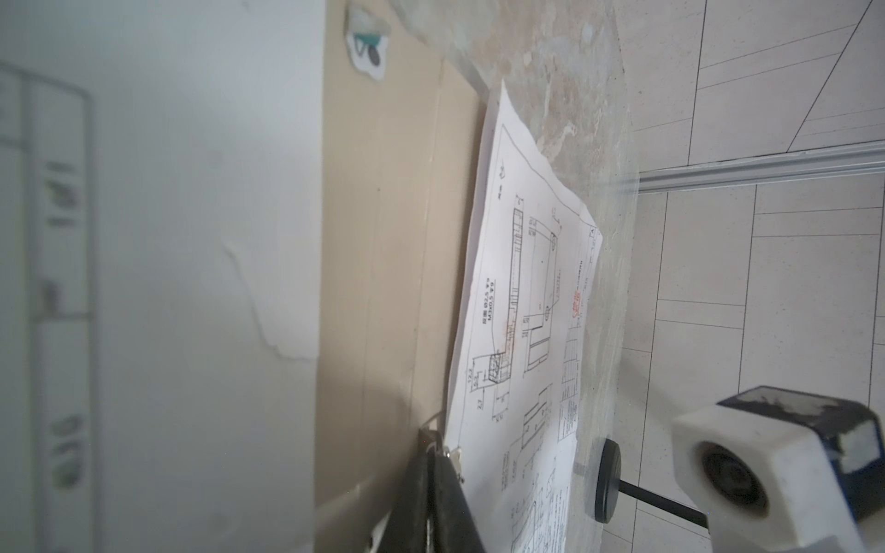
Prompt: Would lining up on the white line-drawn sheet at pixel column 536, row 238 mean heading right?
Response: Yep.

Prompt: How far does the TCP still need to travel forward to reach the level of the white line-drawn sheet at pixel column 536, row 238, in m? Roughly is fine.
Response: That'd be 0.09 m.

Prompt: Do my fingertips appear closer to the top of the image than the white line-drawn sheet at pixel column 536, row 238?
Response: Nope.

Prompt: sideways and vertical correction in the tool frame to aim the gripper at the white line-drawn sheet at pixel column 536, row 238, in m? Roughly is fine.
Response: It's 0.06 m right and 0.04 m up in the gripper's frame.

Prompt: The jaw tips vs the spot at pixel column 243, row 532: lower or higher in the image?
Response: The jaw tips are higher in the image.

